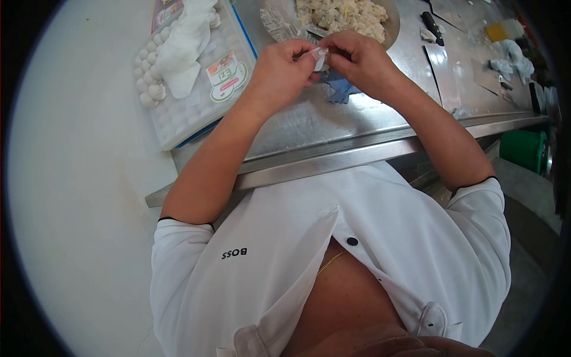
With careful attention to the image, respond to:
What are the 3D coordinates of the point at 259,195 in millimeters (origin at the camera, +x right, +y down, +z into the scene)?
(-45, 36, 280)

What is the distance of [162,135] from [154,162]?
0.068m

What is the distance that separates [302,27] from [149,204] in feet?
1.814

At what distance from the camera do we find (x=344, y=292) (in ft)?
0.419

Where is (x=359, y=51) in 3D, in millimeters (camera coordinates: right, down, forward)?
(85, -145, 171)

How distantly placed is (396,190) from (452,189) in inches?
4.94

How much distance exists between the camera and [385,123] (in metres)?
0.384

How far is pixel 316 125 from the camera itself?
1.325 feet

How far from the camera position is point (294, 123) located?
0.409 m

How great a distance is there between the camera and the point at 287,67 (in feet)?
0.605

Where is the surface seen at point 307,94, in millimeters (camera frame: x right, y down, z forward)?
(42, -176, 386)

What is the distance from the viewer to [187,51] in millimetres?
271

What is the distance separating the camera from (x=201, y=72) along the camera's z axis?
31.4cm

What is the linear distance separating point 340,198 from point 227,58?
0.327 metres

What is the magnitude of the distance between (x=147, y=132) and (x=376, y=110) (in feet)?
1.822

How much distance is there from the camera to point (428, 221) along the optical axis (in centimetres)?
15.6

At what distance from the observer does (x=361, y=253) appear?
14.3cm
